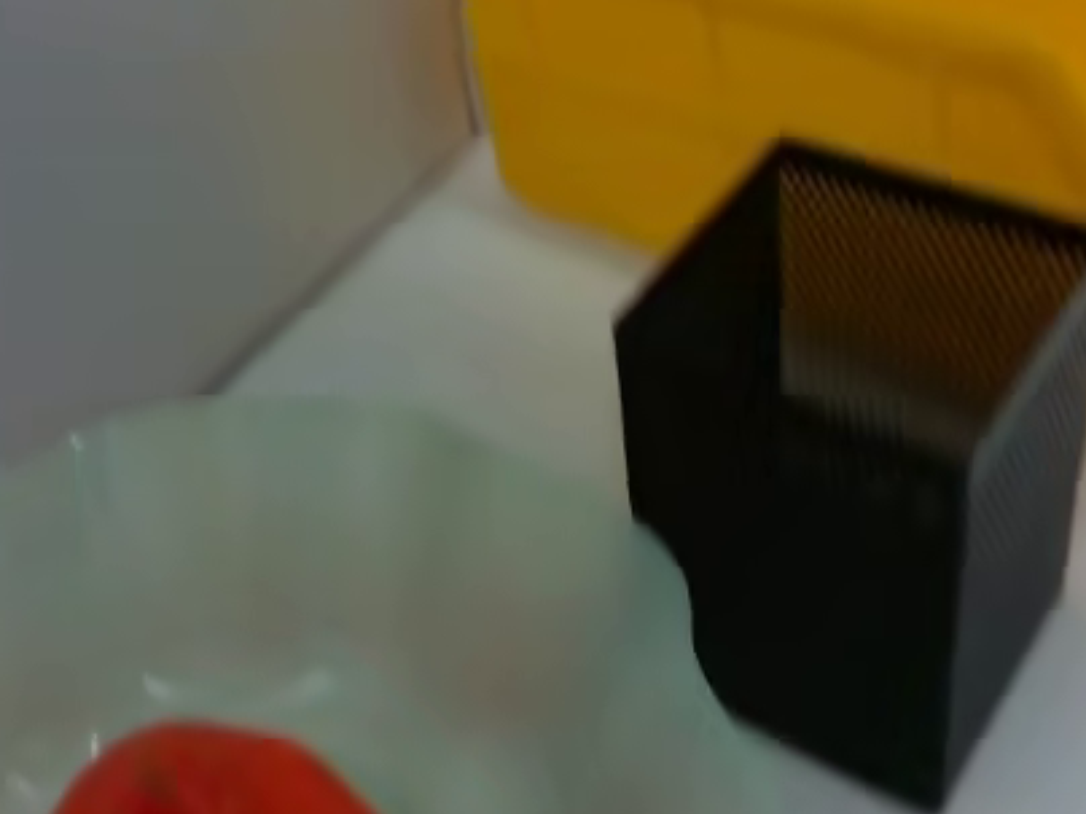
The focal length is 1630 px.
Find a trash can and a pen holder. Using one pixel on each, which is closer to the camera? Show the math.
Trash can: at (834, 49), depth ≈ 40.3 cm
Pen holder: at (874, 476), depth ≈ 30.2 cm
Compare the depths: 30.2 < 40.3
Answer: pen holder
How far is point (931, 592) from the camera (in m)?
0.312
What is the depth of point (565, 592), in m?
0.356
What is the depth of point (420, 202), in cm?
54.8
